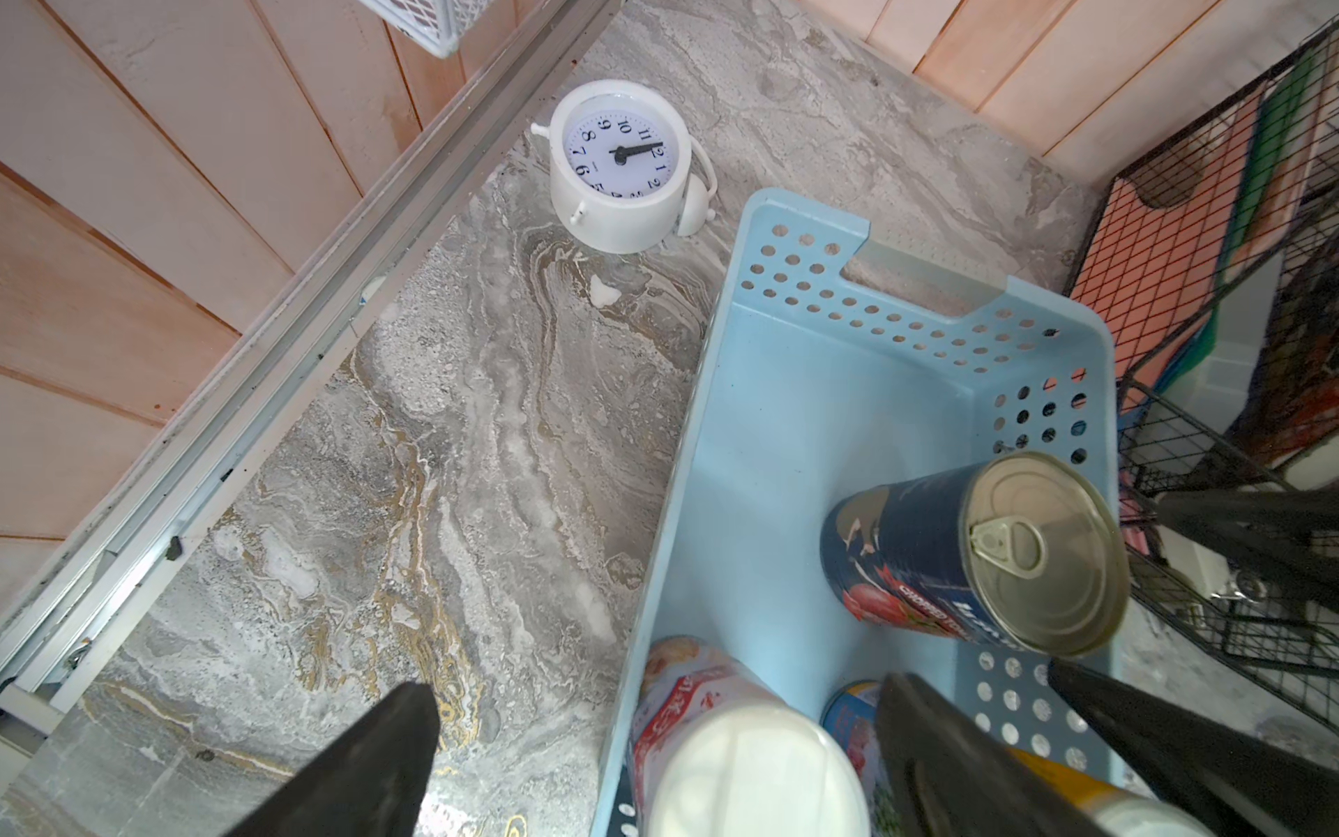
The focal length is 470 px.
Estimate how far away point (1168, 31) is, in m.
0.314
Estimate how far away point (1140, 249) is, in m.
0.315
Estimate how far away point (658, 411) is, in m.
0.284
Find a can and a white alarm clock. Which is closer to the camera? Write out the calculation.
Can: at (978, 553), depth ≈ 17.2 cm
White alarm clock: at (625, 190), depth ≈ 27.8 cm
Comparison: 17.2 < 27.8
Closer: can
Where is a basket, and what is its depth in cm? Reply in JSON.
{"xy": [853, 390], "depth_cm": 30.8}
